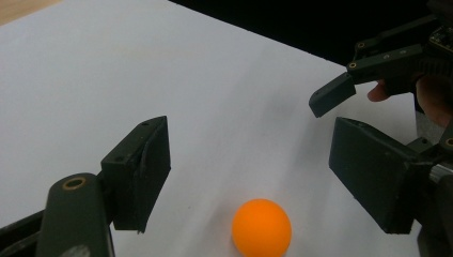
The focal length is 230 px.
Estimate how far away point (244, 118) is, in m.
0.24
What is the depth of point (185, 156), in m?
0.21
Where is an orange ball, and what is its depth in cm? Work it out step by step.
Location: (262, 224)
Edge pixels: (232, 228), (291, 228)
Size in the image = 291 - 232 = 59 px
Actual size ~ 3.8 cm
Depth = focal length * actual size / size in the image = 230 * 3.8 / 59 = 14.8 cm
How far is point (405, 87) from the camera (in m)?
0.19
